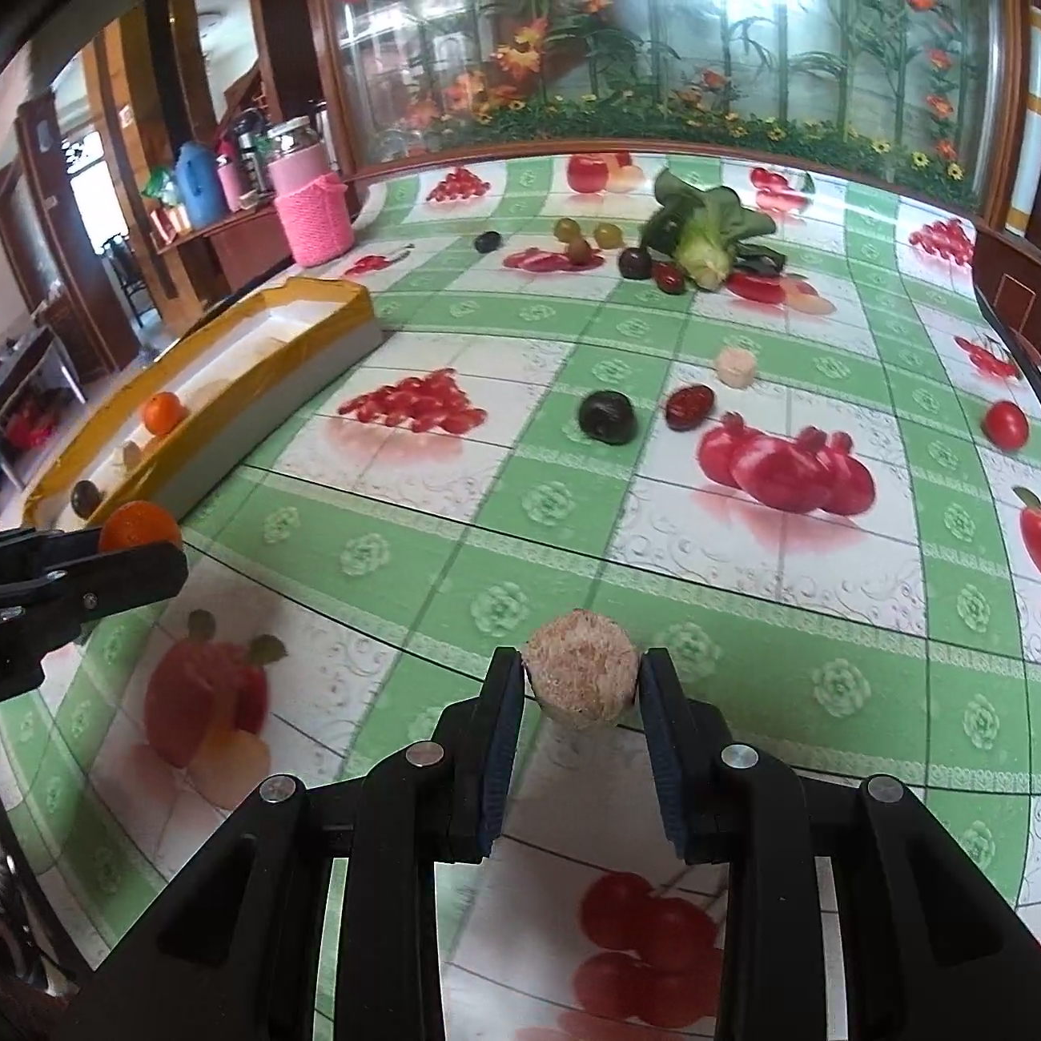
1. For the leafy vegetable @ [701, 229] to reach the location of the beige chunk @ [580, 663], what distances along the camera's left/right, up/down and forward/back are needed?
Left: 9.3 centimetres / down: 25.7 centimetres / back: 19.4 centimetres
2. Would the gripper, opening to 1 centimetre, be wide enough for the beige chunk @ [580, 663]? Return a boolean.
False
